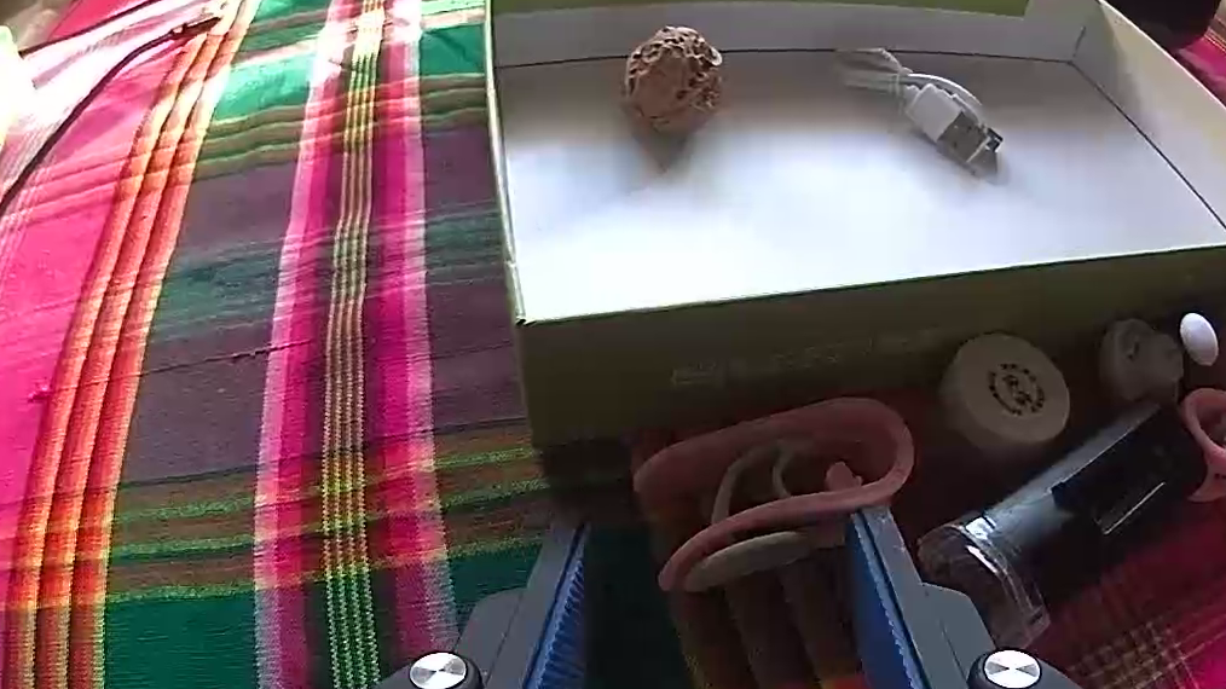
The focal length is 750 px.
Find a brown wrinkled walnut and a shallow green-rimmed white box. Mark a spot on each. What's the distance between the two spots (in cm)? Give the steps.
Brown wrinkled walnut: pixel (669, 93), depth ≈ 19.1 cm
Shallow green-rimmed white box: pixel (796, 252), depth ≈ 18.2 cm
Gap in the image plane ≈ 5.4 cm
Depth gap = 19.1 − 18.2 = 0.9 cm
Total distance = √(gap in the image plane² + depth gap²) = √(5.4² + 0.9²) = 5.5 cm
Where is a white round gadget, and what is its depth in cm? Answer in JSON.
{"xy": [1005, 393], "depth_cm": 13.9}
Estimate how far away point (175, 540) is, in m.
0.115
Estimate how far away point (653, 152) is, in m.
0.202
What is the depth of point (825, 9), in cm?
23.9
